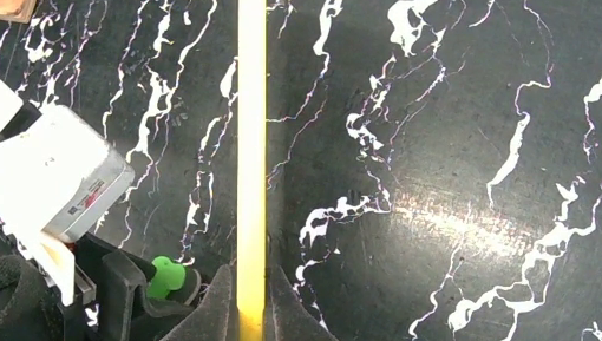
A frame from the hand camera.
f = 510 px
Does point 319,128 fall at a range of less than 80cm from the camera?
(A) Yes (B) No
(A)
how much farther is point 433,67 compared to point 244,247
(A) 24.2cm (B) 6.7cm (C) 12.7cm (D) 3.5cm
(A)
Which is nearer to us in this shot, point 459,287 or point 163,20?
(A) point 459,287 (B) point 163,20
(A)
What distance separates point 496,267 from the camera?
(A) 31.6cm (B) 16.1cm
(A)
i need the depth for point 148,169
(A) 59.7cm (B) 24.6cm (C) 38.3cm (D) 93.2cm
(C)
